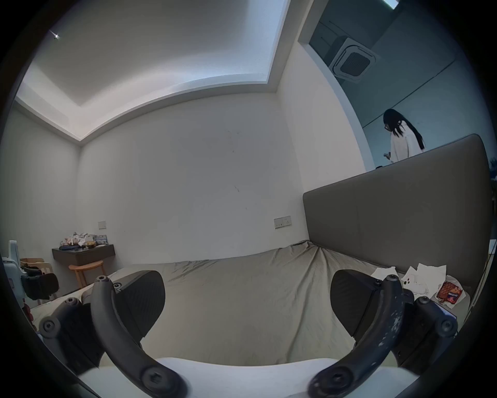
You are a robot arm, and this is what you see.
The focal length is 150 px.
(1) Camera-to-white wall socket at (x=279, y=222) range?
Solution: 1413 mm.
